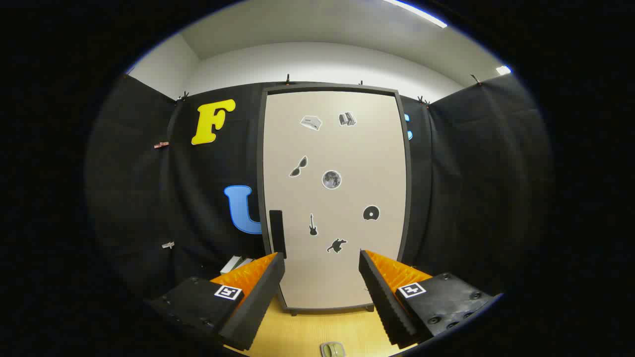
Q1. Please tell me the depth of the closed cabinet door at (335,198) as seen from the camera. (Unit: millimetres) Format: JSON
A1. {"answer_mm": 388}

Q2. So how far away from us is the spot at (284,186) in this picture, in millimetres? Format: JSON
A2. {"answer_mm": 386}

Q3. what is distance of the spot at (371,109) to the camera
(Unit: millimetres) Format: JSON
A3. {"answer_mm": 377}

